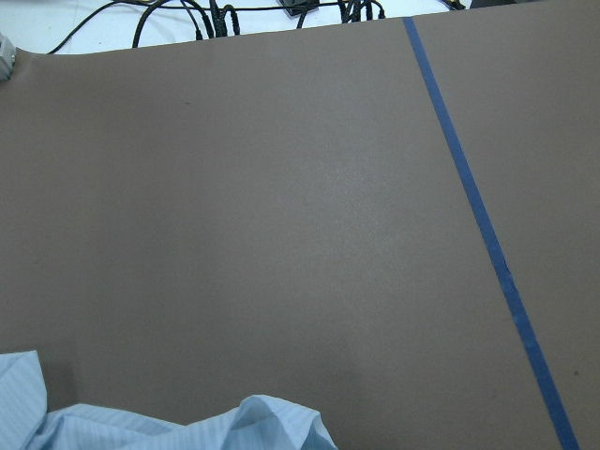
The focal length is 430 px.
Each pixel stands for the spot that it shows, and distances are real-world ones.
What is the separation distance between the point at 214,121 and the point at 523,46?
296 millimetres

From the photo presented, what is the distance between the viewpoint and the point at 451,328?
0.28 metres

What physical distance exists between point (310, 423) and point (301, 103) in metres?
0.26

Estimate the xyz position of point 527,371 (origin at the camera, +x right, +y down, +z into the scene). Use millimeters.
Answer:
(141, 92, 269)

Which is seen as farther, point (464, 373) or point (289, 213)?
point (289, 213)

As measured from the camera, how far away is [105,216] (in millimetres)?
327

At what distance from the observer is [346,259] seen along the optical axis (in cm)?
30.7

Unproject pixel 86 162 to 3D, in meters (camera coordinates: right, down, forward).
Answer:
(-0.174, -0.049, 0.351)

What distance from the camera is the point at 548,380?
26.6 centimetres

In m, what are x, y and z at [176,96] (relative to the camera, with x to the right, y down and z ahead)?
(-0.110, -0.113, 0.384)

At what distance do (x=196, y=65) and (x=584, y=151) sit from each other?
0.34 meters

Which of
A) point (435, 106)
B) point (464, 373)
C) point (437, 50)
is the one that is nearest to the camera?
point (464, 373)

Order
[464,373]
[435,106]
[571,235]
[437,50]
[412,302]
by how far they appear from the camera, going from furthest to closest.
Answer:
[437,50]
[435,106]
[571,235]
[412,302]
[464,373]

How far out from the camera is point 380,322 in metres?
0.28

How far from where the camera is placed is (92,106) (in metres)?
0.38

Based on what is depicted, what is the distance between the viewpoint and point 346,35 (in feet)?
1.37

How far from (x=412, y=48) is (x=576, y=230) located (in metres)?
0.22

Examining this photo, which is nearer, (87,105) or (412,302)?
(412,302)

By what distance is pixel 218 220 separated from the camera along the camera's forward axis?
1.064 feet

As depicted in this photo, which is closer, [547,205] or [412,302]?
[412,302]

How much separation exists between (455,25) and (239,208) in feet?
0.93

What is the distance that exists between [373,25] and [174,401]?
0.37 metres

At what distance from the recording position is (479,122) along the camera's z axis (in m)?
0.36
